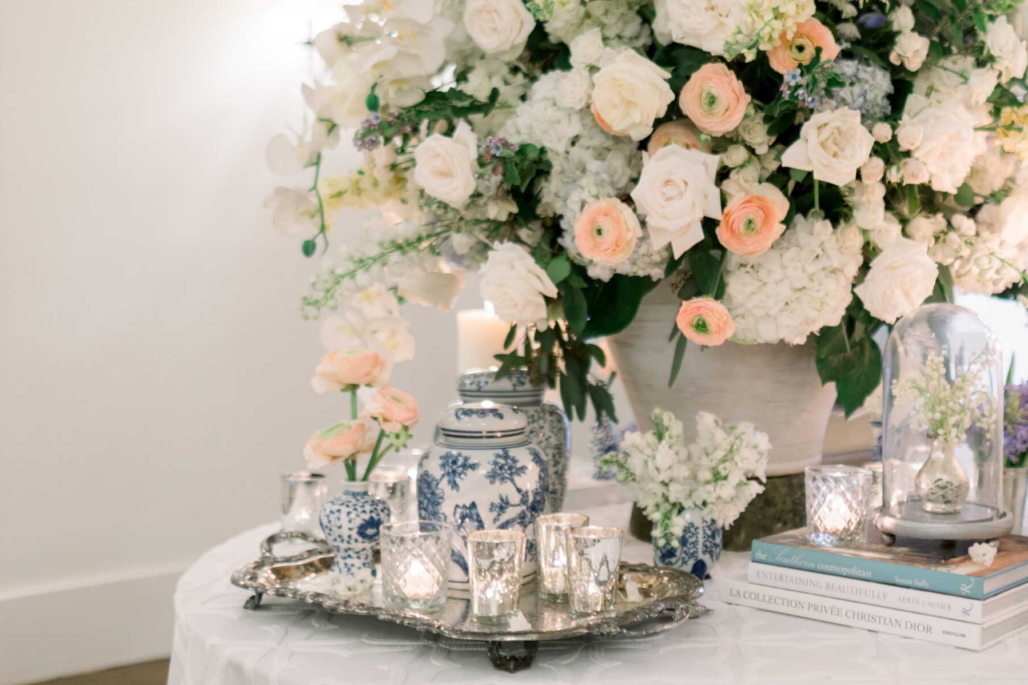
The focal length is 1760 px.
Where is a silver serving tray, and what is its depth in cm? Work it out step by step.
Position in the image: (455, 621)
Opposite edges: (231, 581), (705, 612)
Apparent size = √((705 - 231)² + (612 - 581)²) = 475 px
True size ≈ 41.5 cm
Depth = focal length · true size / apparent size = 1760 · 41.5 / 475 = 153.8 cm
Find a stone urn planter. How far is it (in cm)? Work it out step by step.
Position in the image: (730, 398)
Opposite edges: (637, 317), (804, 472)
Apparent size = √((804 - 637)² + (472 - 317)²) = 228 px
True size ≈ 23.0 cm
Depth = focal length · true size / apparent size = 1760 · 23.0 / 228 = 177.5 cm
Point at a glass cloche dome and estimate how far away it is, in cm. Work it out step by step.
Position in the image: (941, 429)
Opposite edges: (941, 303), (944, 537)
Apparent size = √((944 - 941)² + (537 - 303)²) = 234 px
True size ≈ 22.5 cm
Depth = focal length · true size / apparent size = 1760 · 22.5 / 234 = 169.2 cm
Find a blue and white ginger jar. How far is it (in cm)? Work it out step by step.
Position in the image: (482, 479)
Opposite edges: (469, 592), (482, 401)
Apparent size = √((482 - 469)² + (592 - 401)²) = 191 px
True size ≈ 17.2 cm
Depth = focal length · true size / apparent size = 1760 · 17.2 / 191 = 158.5 cm
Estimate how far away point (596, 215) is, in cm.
161.0
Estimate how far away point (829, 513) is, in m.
1.647
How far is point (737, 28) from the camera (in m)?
1.599
